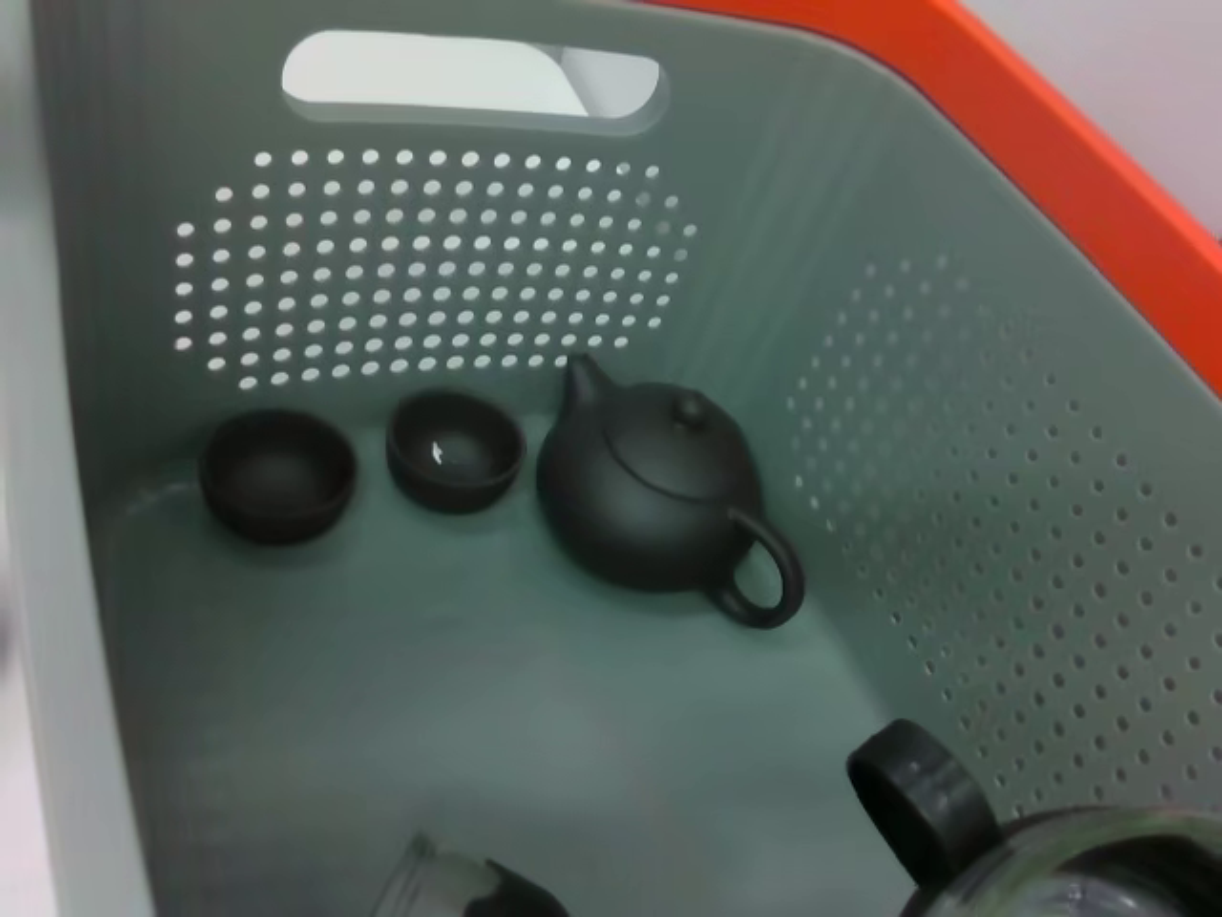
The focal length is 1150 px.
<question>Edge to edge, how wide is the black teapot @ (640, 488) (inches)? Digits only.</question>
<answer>3.3</answer>
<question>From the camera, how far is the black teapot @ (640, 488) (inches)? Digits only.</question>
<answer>15.1</answer>
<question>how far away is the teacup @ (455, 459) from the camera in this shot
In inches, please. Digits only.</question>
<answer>15.8</answer>
